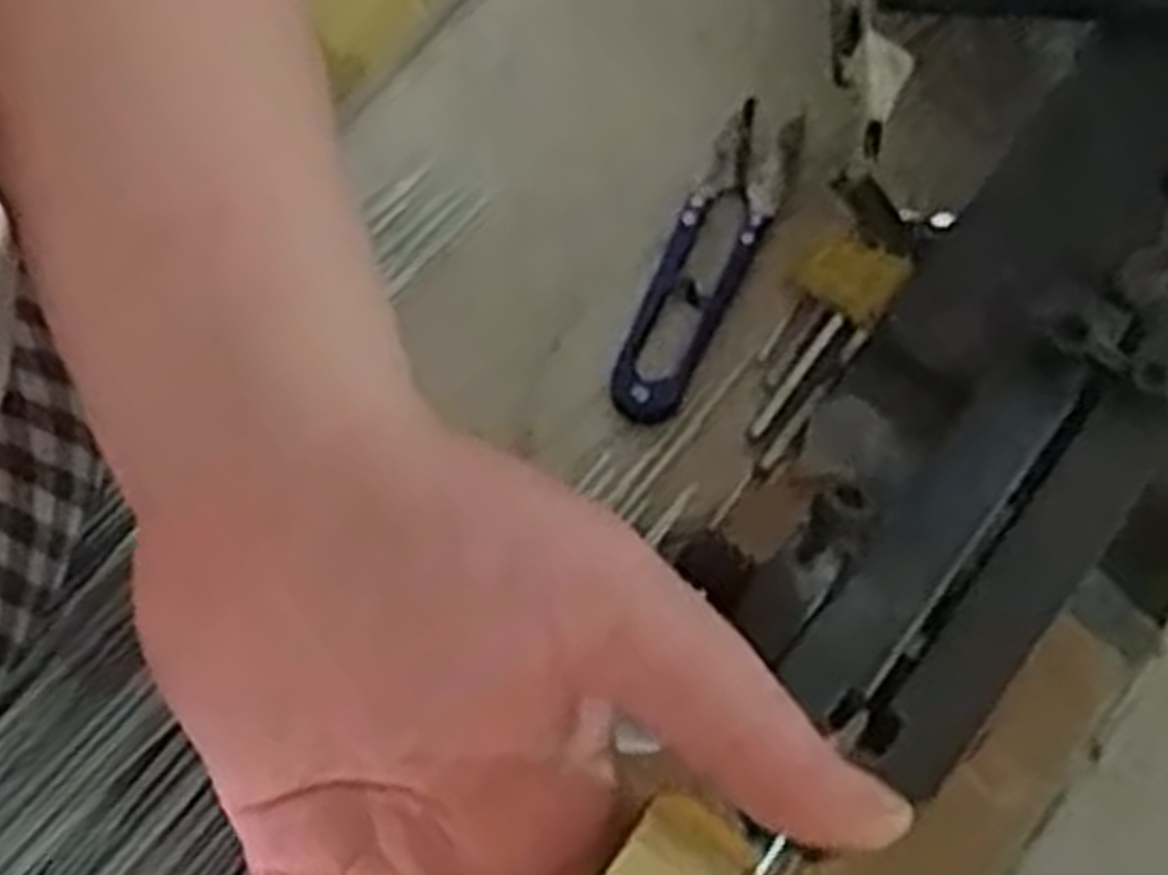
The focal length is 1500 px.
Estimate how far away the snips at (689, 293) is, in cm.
45.1
